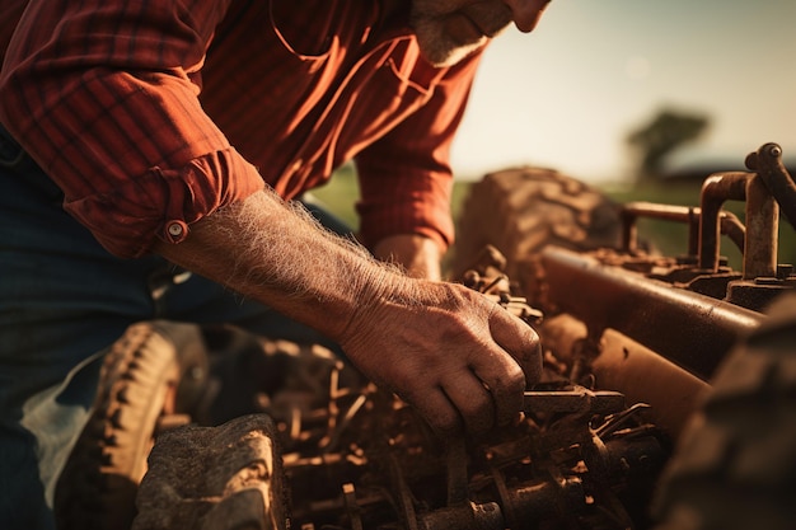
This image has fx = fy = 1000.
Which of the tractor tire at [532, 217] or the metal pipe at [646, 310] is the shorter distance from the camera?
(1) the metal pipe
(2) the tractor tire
1
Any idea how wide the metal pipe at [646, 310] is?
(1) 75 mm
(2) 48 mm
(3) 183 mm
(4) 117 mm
2
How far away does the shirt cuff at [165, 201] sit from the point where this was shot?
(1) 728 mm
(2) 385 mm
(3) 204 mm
1
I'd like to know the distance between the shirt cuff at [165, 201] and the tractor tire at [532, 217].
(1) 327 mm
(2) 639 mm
2
